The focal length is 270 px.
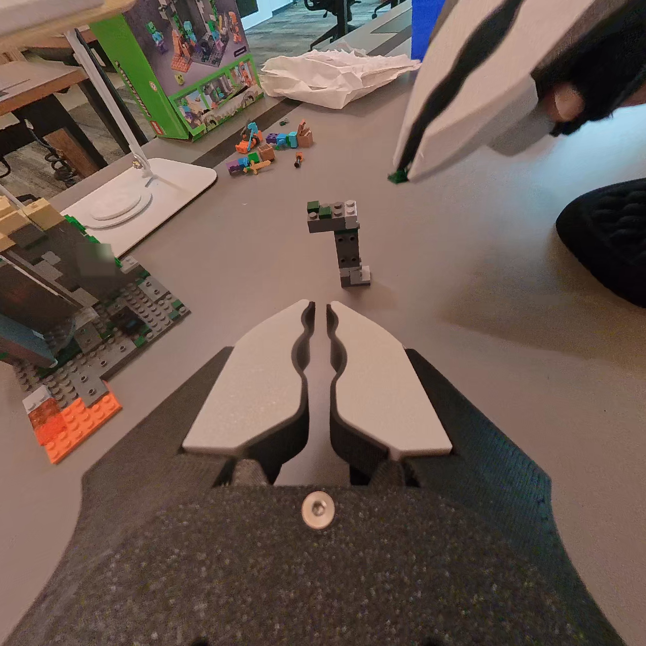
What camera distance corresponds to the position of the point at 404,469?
61mm

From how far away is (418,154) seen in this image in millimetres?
135

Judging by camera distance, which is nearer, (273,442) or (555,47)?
(273,442)

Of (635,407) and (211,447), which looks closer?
(211,447)

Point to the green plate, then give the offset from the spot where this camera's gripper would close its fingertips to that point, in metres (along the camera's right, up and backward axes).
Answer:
(398, 176), offset (0.042, 0.070, -0.002)

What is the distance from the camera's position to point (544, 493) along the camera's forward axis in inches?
5.17

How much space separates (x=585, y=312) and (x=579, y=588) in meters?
0.20

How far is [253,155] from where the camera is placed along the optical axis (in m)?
0.35

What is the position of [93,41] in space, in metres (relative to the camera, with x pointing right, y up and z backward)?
(-0.936, 1.146, -1.103)

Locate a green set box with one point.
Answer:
[181, 70]

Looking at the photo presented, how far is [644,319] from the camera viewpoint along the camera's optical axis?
0.18 m

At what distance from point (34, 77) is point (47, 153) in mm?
2052

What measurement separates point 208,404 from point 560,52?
0.545 ft

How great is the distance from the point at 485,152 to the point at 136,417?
0.42 m

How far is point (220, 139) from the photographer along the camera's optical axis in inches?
16.97

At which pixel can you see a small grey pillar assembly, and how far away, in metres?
(341, 244), 0.189 metres

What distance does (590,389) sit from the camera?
0.519 ft

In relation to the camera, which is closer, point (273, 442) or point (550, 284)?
point (273, 442)

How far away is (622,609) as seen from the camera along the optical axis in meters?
0.11

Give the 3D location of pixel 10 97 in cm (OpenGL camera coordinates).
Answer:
(-113.0, 81.5, -97.9)
